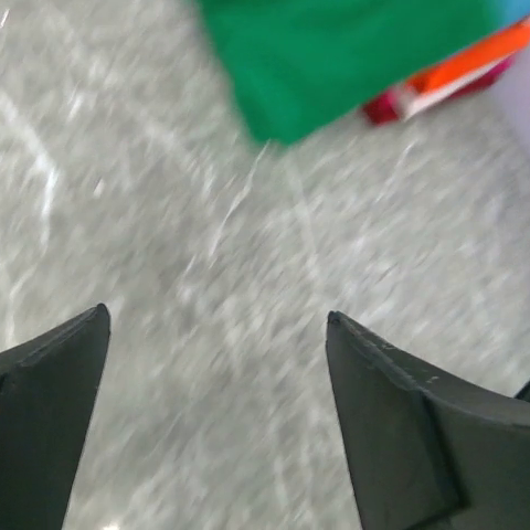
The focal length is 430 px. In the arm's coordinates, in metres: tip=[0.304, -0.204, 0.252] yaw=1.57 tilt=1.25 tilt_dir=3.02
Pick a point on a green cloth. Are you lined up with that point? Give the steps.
Green cloth: at (303, 60)
Going straight down, the gripper lands at: (132, 380)
Gap right in the image ≈ 0.133 m
Gap up in the image ≈ 0.316 m
Image right, in the arm's axes = (cos(yaw), sin(yaw)) = (cos(1.57), sin(1.57)) = (0.001, 1.000)
Image up, in the arm's axes = (-sin(yaw), cos(yaw)) = (-1.000, 0.001)
Move = gap right * image right + gap up * image up = 0.133 * (0.001, 1.000) + 0.316 * (-1.000, 0.001) = (-0.316, 0.133) m
New position = tip + move = (0.304, -0.204) + (-0.316, 0.133) = (-0.012, -0.071) m
Distance to move = sqrt((-0.316)^2 + 0.133^2) = 0.343 m
Lined up (within 0.02 m)? 0.343 >= 0.02, so no
